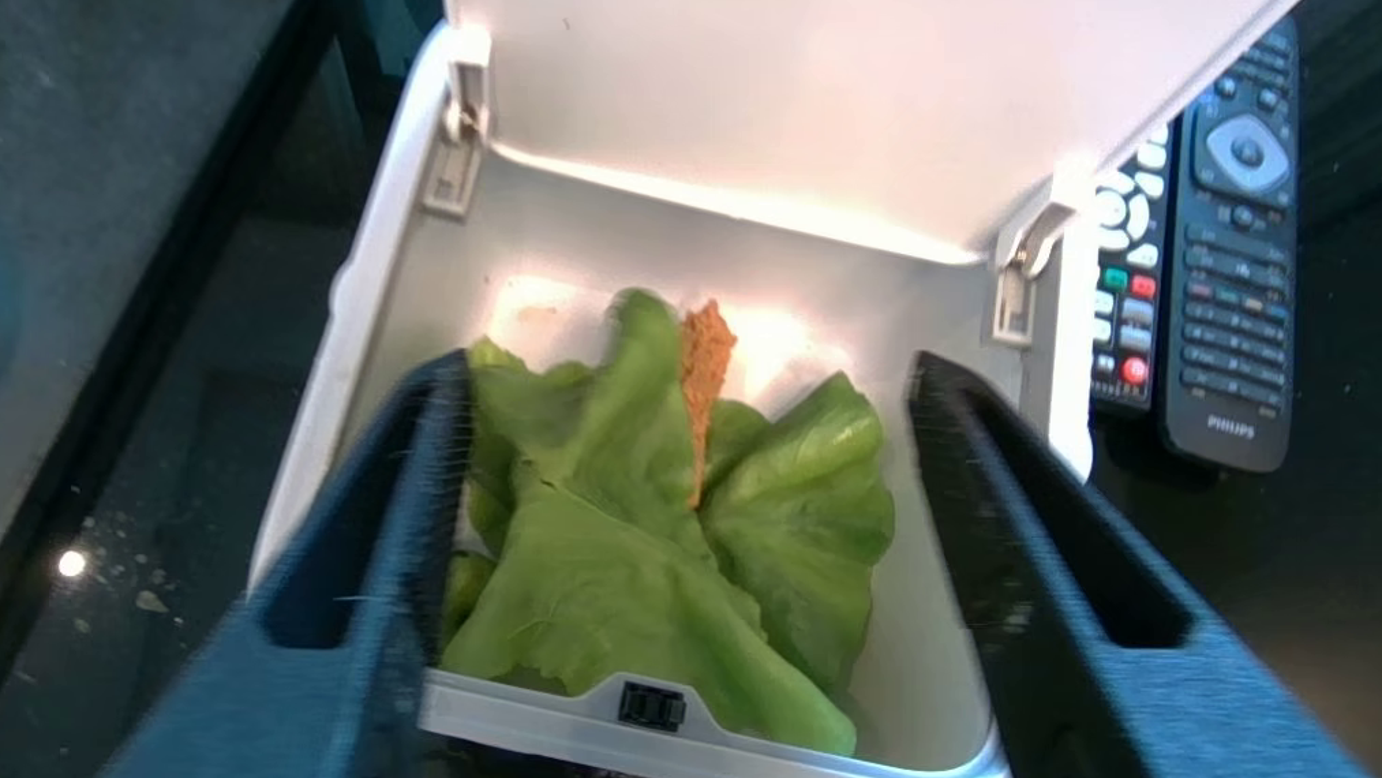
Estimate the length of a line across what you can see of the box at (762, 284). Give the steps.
Physical size ~ 15.3 cm
Endpoints: (380, 170), (1087, 382)
Size in pixels = sqrt((1087 - 380)**2 + (382 - 170)**2) = 738 px
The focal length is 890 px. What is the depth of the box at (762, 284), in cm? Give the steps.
Depth = focal length * physical size / size in pixels = 890 * 15.3 / 738 = 18.5 cm
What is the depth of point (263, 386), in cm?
29.1
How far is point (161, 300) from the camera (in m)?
0.294
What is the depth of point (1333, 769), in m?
0.069
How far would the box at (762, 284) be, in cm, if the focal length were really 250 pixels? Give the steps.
Depth = focal length * physical size / size in pixels = 250 * 15.3 / 738 = 5.2 cm
